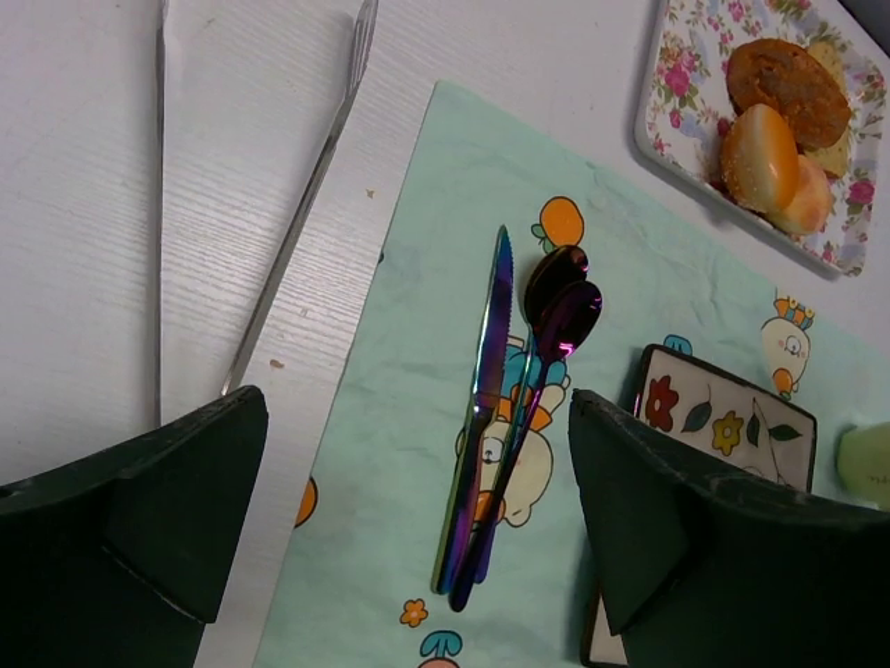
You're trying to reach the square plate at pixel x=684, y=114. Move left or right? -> right
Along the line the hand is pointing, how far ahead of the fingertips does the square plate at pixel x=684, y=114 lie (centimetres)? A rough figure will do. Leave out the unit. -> 31
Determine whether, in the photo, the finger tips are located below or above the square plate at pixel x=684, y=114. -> below
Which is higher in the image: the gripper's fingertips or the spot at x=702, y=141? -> the spot at x=702, y=141
